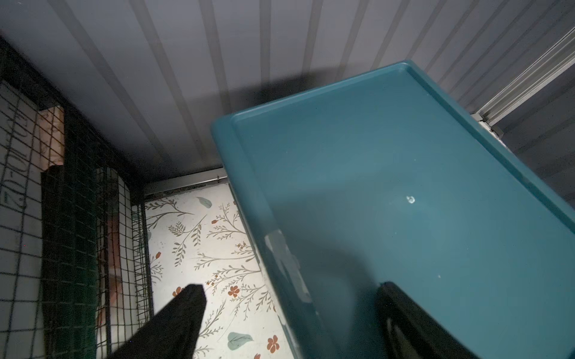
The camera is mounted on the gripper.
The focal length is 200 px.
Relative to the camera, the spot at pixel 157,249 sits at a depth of 11.8 in.
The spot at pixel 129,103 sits 9.6 in from the camera.
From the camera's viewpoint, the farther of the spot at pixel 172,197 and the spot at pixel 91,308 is the spot at pixel 172,197.
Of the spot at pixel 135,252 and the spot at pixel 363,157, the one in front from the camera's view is the spot at pixel 363,157.
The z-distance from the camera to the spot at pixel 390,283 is 3.6 in.
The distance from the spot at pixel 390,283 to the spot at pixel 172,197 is 13.5 in.
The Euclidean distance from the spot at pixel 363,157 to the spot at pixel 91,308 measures 9.6 in.
